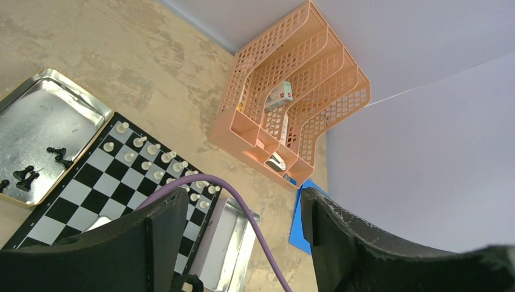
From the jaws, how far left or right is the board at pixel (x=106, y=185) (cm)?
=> From here, 26.0 cm to the left.
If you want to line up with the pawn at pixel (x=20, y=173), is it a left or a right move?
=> It's left for the pawn at pixel (x=20, y=173).
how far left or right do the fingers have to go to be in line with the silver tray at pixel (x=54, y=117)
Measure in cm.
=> Looks like 33.5 cm to the left.
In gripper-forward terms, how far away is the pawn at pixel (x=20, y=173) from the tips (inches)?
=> 5.7 in forward.
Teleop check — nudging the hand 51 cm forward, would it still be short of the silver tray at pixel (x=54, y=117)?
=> nope
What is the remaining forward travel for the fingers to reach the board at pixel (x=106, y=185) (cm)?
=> The board at pixel (x=106, y=185): 17.4 cm.
